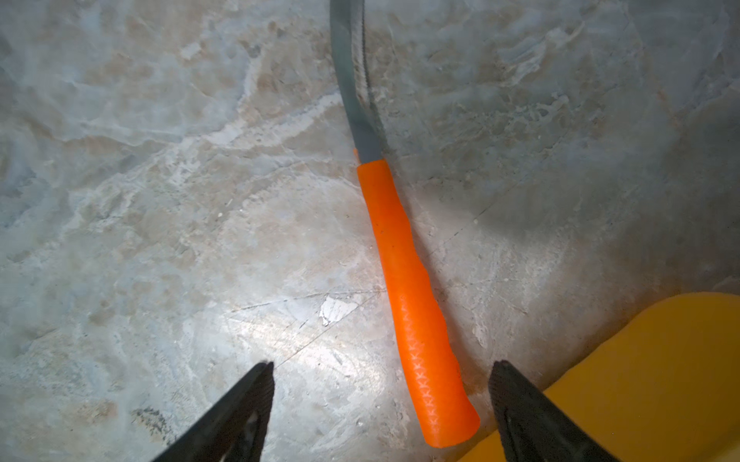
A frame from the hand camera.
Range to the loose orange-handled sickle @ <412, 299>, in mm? 135 millimeters.
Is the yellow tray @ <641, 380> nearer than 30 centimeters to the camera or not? Yes.
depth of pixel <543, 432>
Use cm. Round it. 6 centimeters.
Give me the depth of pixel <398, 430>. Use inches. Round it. 6 inches.
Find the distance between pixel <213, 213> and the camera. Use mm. 141 millimeters.
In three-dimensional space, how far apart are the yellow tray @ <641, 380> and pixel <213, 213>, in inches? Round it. 8 inches.
